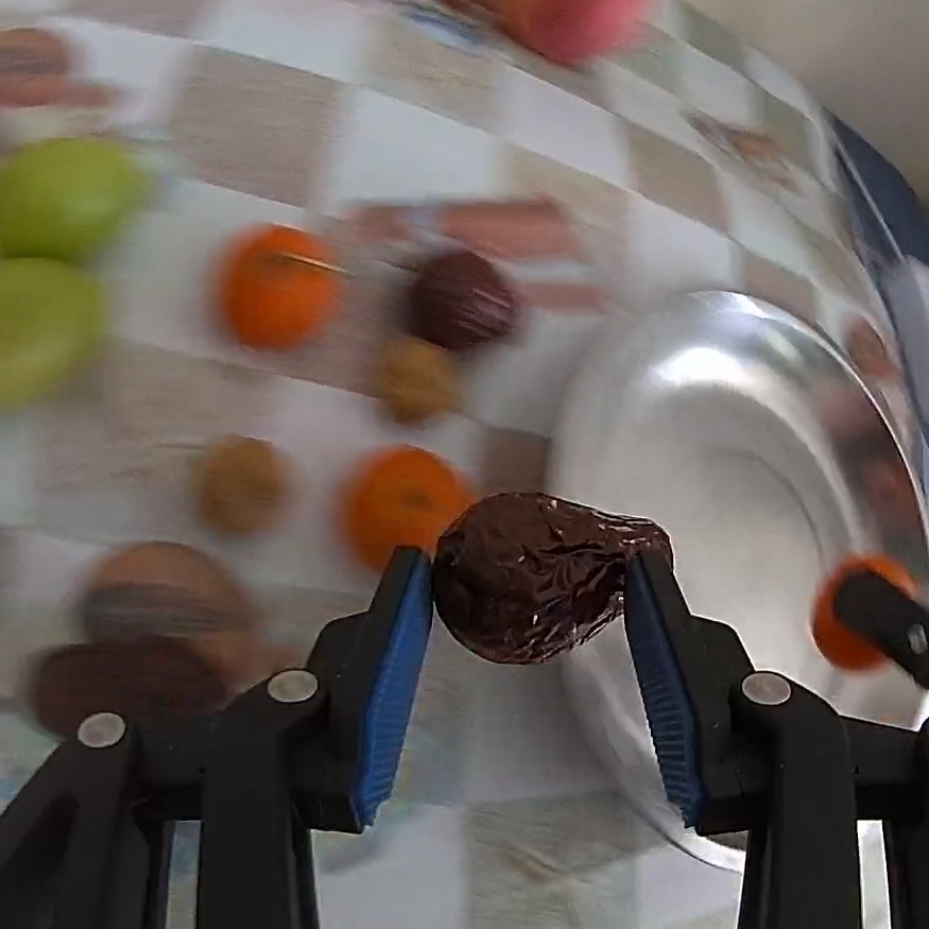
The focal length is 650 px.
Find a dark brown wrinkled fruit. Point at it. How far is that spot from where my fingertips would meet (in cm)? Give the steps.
Where the fingertips would meet: at (519, 560), depth: about 13.1 cm
Dark brown wrinkled fruit: at (530, 571), depth: about 10.8 cm
Forward = object depth - fingertip depth = 10.8 - 13.1 = -2.3 cm
Right of the fingertips: about 0.2 cm
Down from the fingertips: about -0.4 cm
Straight-line distance = sqrt(forward^2 + right^2 + down^2) = sqrt((-2.3)^2 + 0.2^2 + (-0.4)^2) = 2.3 cm
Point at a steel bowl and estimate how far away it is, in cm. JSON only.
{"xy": [712, 417], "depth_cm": 26.2}
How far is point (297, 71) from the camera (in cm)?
21.6
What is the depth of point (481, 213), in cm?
23.5
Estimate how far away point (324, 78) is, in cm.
22.1
